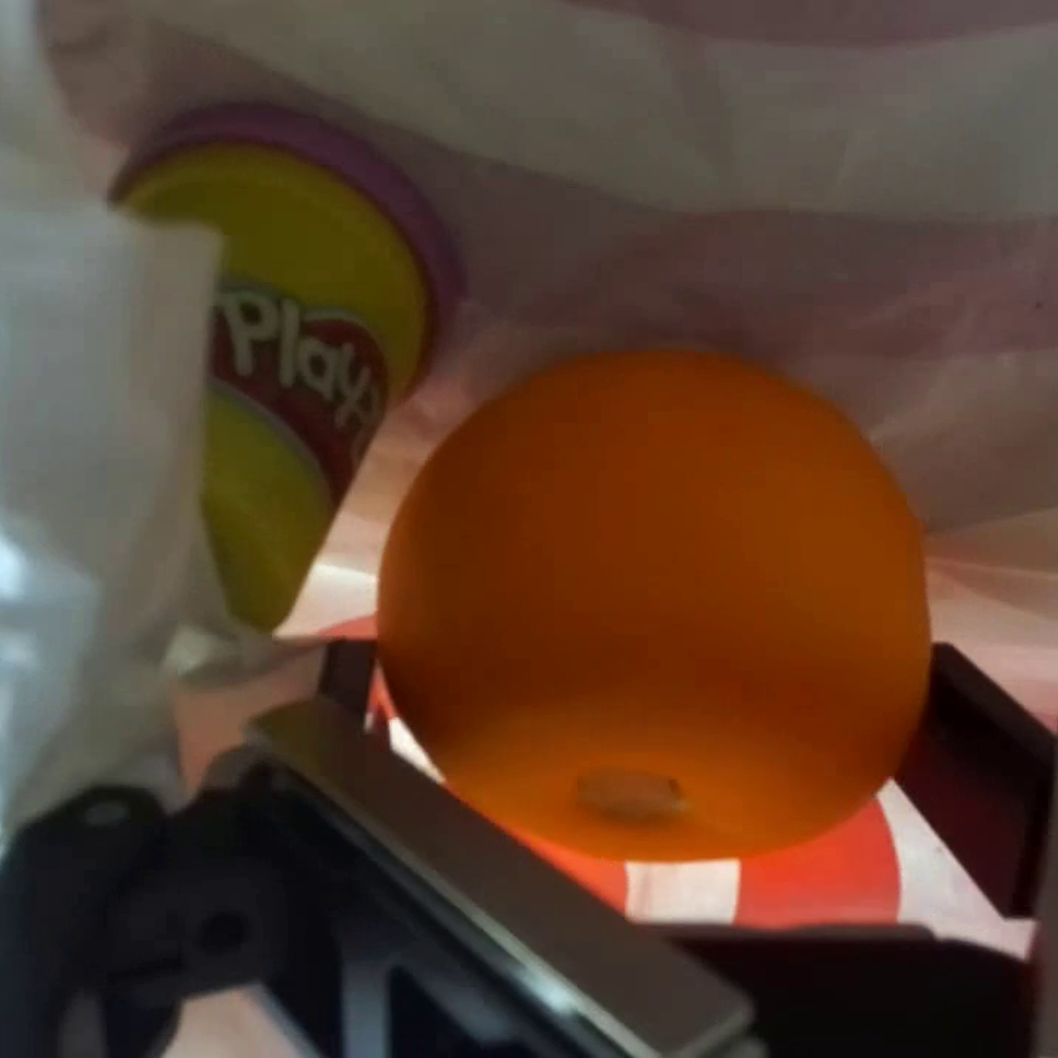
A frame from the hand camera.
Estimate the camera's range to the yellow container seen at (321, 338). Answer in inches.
Around 5 in.
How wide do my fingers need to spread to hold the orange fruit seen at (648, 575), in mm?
That'd be about 68 mm.
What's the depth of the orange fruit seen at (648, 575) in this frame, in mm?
The orange fruit seen at (648, 575) sits about 121 mm away.
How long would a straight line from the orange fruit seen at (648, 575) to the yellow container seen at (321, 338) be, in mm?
approx 46 mm
